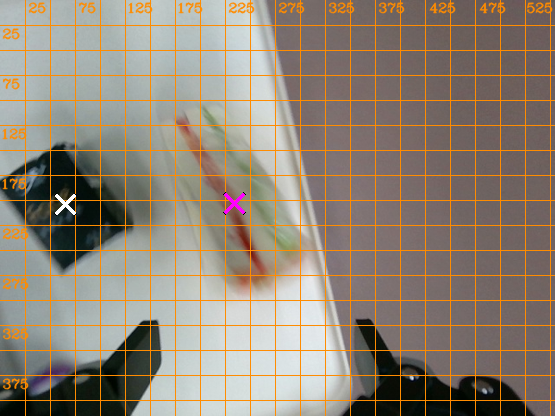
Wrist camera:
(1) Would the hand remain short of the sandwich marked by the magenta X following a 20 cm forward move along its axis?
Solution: nope
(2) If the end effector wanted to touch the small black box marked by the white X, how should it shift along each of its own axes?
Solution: left by 13.6 cm, up by 4.7 cm, forward by 7.4 cm
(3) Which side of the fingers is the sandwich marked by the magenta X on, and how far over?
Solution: left by 2.1 cm
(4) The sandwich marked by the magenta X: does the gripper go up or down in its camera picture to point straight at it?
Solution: up
